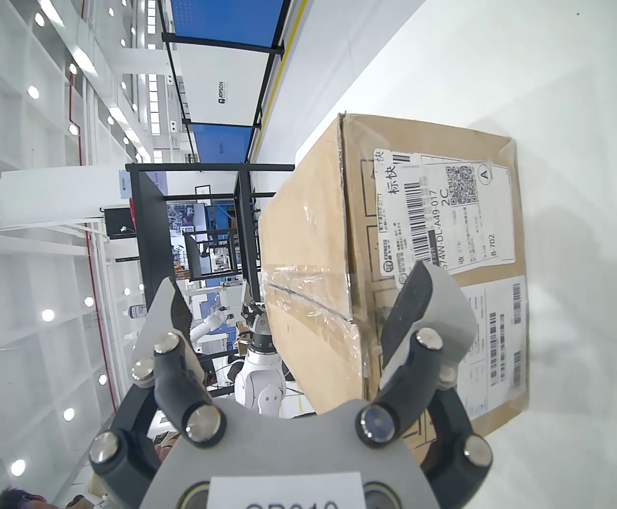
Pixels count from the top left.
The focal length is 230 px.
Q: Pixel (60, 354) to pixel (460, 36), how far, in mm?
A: 5958 millimetres
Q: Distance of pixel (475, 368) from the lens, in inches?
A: 6.5 inches
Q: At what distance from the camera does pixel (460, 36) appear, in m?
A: 0.200 metres
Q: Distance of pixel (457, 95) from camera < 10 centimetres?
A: no
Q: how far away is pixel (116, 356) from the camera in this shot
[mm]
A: 4660 millimetres
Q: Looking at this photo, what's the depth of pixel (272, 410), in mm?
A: 457 millimetres
